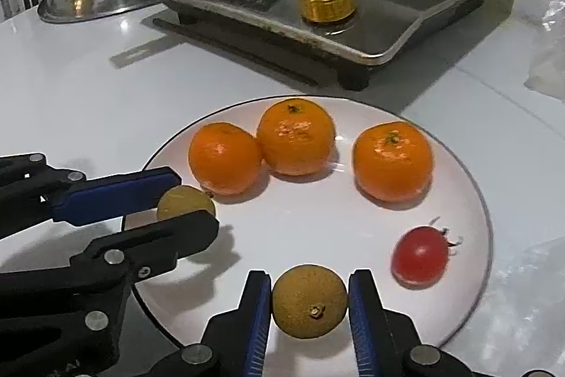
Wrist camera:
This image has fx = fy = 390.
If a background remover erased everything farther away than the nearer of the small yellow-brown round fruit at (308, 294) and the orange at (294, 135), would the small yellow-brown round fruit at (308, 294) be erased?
No.
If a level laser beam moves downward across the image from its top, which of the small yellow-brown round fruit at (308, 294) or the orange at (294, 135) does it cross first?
The orange.
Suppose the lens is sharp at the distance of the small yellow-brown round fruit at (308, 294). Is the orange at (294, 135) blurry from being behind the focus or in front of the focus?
Behind the focus.
